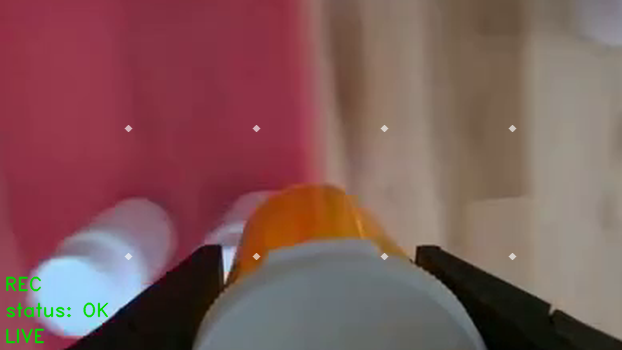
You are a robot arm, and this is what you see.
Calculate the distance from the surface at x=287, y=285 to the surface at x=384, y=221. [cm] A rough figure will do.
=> 20 cm
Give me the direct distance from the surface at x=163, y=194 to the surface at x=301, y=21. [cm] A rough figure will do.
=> 11 cm
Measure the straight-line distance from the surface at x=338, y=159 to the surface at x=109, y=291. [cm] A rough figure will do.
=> 12 cm
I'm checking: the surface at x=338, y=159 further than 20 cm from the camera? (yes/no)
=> yes
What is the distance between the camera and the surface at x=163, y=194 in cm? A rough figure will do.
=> 26 cm
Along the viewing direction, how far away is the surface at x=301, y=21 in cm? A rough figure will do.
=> 24 cm
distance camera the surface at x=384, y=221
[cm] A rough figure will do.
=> 26 cm
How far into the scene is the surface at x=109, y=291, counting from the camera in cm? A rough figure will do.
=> 20 cm
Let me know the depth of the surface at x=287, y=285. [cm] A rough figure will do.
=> 7 cm
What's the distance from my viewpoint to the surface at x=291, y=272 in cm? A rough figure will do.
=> 7 cm
